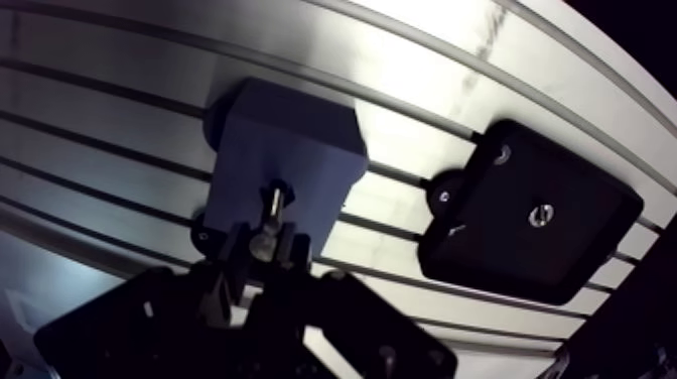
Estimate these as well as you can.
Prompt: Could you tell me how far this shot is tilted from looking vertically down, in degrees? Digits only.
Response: 32

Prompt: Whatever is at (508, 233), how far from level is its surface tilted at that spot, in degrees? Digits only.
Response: 1

